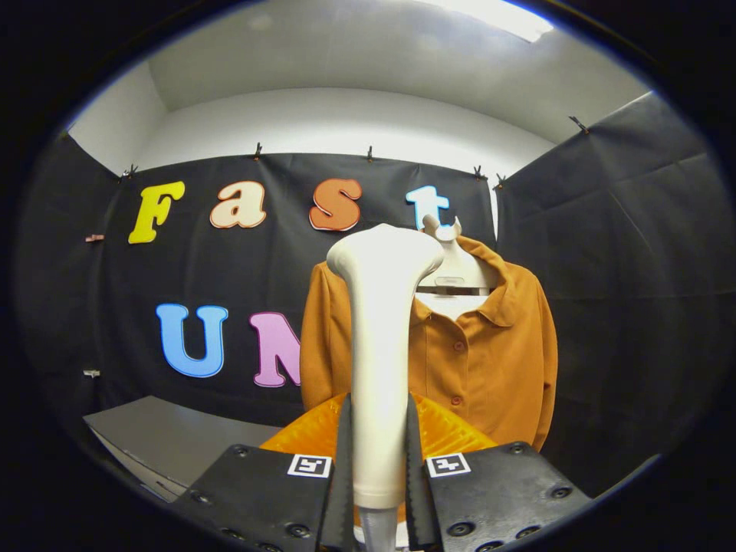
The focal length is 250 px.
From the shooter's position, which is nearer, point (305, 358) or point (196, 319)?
point (305, 358)

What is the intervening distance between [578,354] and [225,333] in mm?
1185

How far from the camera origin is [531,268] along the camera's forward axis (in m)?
0.854

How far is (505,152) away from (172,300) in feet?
6.571

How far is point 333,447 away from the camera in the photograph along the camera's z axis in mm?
75

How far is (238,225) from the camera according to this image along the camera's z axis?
836mm

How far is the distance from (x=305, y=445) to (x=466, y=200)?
1.224 meters

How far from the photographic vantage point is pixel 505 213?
1.054 meters

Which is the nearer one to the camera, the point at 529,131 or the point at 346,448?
the point at 346,448

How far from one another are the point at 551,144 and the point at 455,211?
6.074ft

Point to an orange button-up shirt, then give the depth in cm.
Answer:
(491,353), 33.3 cm

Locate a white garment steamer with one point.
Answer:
(379, 338)

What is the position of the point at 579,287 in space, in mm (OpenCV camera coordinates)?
(689, 36, 607)

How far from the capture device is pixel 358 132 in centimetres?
105.6

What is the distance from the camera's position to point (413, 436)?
0.083m

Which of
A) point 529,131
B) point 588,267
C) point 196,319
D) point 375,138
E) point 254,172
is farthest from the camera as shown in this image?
point 529,131

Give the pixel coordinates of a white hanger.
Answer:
(452, 268)

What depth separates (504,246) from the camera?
3.426 feet

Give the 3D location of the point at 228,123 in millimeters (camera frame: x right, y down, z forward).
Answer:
(-755, -938, 928)

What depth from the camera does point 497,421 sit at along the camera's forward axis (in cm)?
30.2
